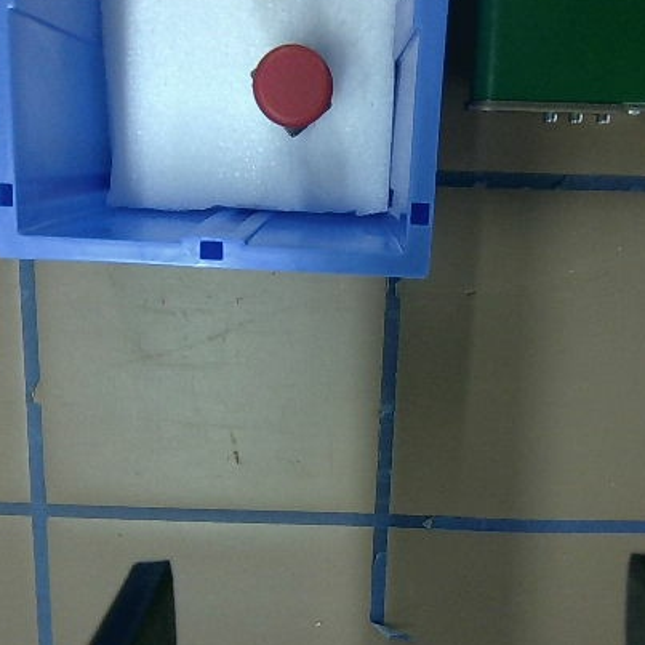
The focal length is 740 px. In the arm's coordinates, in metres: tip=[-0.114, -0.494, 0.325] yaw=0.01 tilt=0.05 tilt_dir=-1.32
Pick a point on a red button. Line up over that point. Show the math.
Red button: pixel (292, 85)
Spot straight below the gripper: (353, 317)
Gap right in the picture ≈ -0.031 m
Gap up in the picture ≈ 0.133 m
Picture right, in the arm's axes = (cos(yaw), sin(yaw)) = (cos(0.01), sin(0.01)) = (1.000, 0.010)
Picture up, in the arm's axes = (-sin(yaw), cos(yaw)) = (-0.010, 1.000)
Move = gap right * picture right + gap up * picture up = -0.031 * (1.000, 0.010) + 0.133 * (-0.010, 1.000) = (-0.032, 0.133) m
New position = tip + move = (-0.114, -0.494) + (-0.032, 0.133) = (-0.146, -0.361) m
Distance to move = sqrt((-0.032)^2 + 0.133^2) = 0.137 m
Lined up before the move (within 0.02 m)? 0.137 >= 0.02, so no
